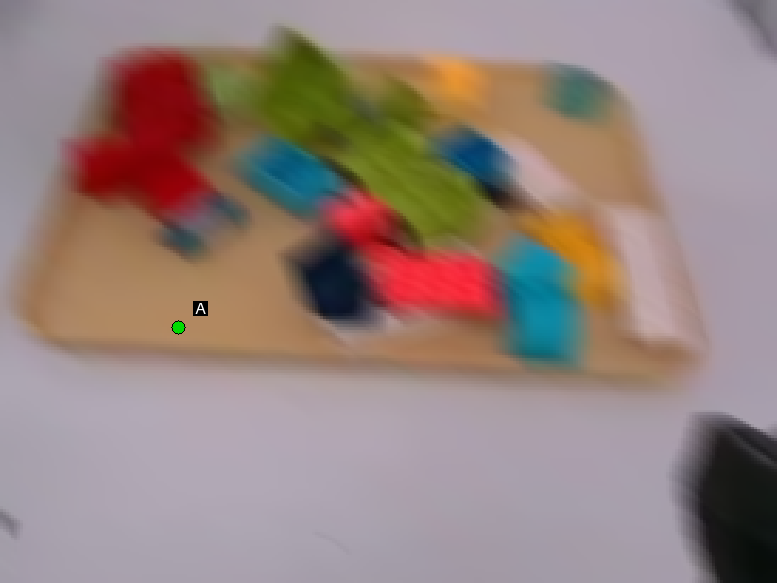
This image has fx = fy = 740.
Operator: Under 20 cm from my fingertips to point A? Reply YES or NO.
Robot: NO
